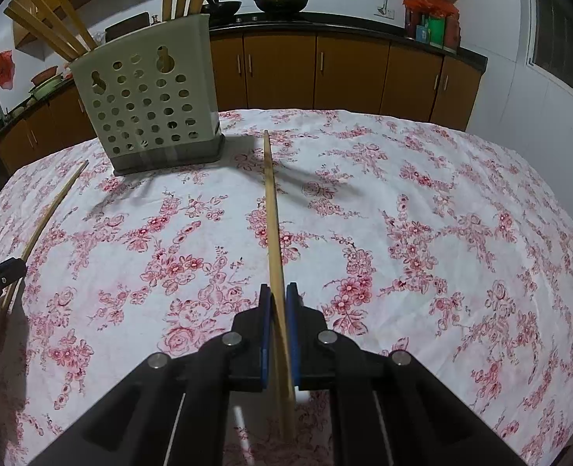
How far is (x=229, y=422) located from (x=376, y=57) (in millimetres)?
1509

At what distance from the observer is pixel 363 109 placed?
126.8cm

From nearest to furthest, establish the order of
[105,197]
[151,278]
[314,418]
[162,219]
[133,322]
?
1. [314,418]
2. [133,322]
3. [151,278]
4. [162,219]
5. [105,197]

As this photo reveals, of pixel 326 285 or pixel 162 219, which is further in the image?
pixel 162 219

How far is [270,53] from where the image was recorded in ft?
3.30

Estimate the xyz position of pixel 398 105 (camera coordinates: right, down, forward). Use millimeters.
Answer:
(703, -791, 1228)

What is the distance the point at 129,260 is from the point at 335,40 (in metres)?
1.36

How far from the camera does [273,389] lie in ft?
0.33

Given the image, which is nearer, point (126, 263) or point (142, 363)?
point (142, 363)

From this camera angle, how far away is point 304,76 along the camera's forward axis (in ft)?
3.67

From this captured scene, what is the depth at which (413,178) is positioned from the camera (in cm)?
21.6

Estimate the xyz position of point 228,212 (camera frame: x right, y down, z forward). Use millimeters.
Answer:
(-44, -15, 178)

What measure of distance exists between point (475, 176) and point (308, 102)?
4.015ft

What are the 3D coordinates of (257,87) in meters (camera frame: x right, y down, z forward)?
(-0.154, -0.812, 1.158)

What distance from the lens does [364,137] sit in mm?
266

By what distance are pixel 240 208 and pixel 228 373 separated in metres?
0.13

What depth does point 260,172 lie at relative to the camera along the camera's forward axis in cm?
21.1

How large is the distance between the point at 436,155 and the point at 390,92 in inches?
49.42

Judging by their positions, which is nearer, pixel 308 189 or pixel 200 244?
pixel 200 244

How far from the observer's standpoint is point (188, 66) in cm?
14.7

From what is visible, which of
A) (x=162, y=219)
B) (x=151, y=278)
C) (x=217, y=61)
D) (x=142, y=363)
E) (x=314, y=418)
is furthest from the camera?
(x=217, y=61)

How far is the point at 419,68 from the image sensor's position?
101.5cm

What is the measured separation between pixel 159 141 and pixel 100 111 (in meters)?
0.07
